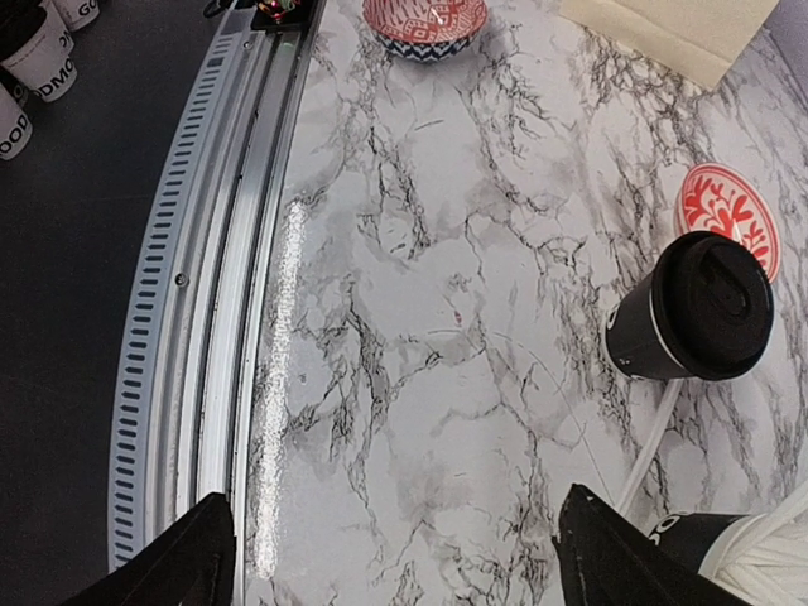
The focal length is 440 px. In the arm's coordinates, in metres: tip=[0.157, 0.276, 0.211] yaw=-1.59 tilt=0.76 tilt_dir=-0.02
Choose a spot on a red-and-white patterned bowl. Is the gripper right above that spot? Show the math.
Red-and-white patterned bowl: at (716, 201)
Spot straight below the gripper: (395, 465)
Offset right in the image: about 0.292 m
Offset up in the image: about 0.199 m
Image right, in the arm's axes = (cos(yaw), sin(yaw)) = (cos(-1.59), sin(-1.59)) = (-0.019, -1.000)
Image up, in the arm's axes = (-sin(yaw), cos(yaw)) = (1.000, -0.019)
Move = offset right * image right + offset up * image up = 0.292 * (-0.019, -1.000) + 0.199 * (1.000, -0.019) = (0.193, -0.296) m
New position = tip + move = (0.157, 0.276) + (0.193, -0.296) = (0.350, -0.020) m
Distance to move = sqrt(0.193^2 + (-0.296)^2) = 0.353 m
Lined up (within 0.02 m)? 0.353 >= 0.02, so no
